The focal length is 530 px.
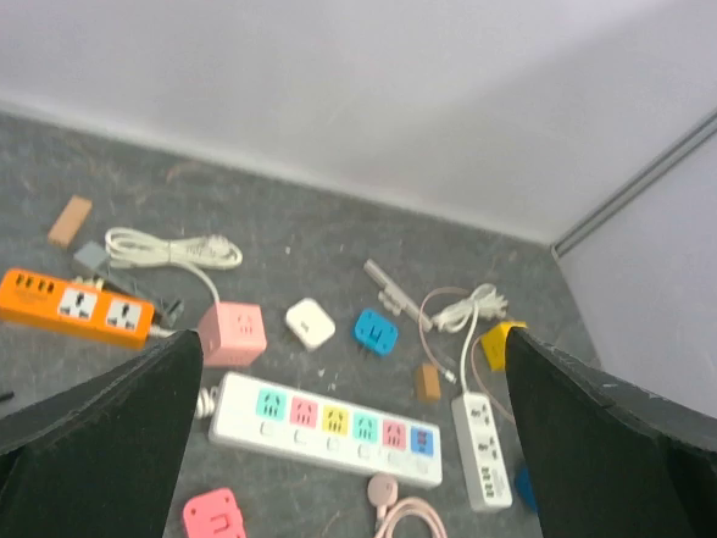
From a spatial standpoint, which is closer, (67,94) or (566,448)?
(566,448)

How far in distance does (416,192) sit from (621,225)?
0.441 meters

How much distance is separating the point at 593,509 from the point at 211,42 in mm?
755

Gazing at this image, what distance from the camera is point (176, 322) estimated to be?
0.657m

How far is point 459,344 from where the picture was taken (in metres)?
0.867

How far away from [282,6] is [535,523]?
787 mm

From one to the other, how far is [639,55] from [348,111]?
1.522ft

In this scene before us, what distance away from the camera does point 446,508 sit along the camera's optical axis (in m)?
0.687

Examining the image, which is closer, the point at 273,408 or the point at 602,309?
the point at 273,408

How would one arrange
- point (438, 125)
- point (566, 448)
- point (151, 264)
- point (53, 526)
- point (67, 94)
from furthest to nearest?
1. point (438, 125)
2. point (67, 94)
3. point (151, 264)
4. point (566, 448)
5. point (53, 526)

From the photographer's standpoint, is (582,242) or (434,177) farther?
(582,242)

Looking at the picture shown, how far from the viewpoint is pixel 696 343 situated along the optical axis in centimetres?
90.5

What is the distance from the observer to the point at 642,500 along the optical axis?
0.256ft

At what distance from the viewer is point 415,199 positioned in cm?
101.7

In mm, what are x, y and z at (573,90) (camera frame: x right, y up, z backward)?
(353, 292, -864)

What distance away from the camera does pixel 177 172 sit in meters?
0.800

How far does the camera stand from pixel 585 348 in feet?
3.393

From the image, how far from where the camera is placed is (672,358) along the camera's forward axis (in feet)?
3.073

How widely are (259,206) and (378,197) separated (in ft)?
0.808

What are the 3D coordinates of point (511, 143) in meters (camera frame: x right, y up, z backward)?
(0.272, 0.223, -0.939)

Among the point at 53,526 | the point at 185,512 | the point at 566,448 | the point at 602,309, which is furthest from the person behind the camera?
the point at 602,309

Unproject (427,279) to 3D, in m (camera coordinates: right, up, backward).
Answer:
(0.120, -0.019, -0.921)

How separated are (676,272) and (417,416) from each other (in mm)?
578
